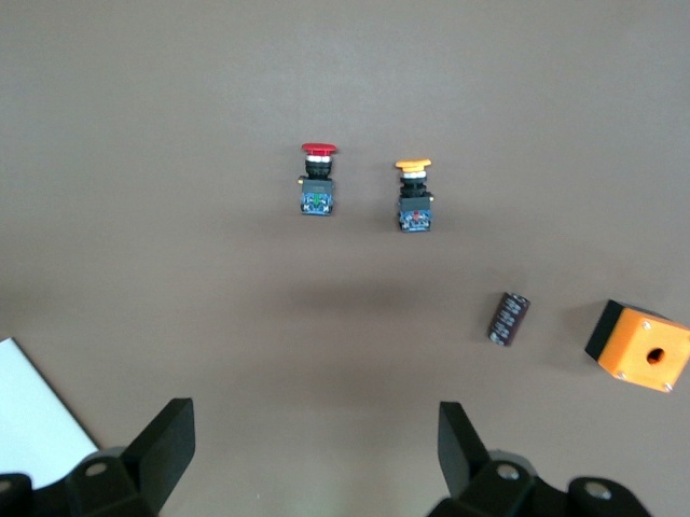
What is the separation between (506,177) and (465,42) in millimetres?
154

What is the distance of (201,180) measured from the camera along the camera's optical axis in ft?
1.60

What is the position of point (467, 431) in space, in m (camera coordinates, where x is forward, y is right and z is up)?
(0.125, 0.036, -0.052)

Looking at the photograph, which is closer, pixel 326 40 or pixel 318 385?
pixel 326 40

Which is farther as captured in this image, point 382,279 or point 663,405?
point 663,405

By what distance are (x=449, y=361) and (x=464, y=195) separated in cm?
21.7

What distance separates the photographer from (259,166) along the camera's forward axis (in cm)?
48.4

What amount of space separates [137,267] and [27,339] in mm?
190

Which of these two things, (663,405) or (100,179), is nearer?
(100,179)

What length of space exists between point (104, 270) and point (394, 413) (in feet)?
1.38

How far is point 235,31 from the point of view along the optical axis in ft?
1.46

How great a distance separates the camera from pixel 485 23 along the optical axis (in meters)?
0.44

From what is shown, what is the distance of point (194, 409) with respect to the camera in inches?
22.50

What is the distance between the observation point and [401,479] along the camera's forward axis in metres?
0.60

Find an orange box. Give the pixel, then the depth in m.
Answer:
(638, 345), 0.469 m

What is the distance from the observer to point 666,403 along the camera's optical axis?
1.842 feet

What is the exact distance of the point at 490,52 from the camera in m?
0.45

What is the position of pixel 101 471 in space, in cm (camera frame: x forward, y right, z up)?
(10.4, -6.2, -5.3)
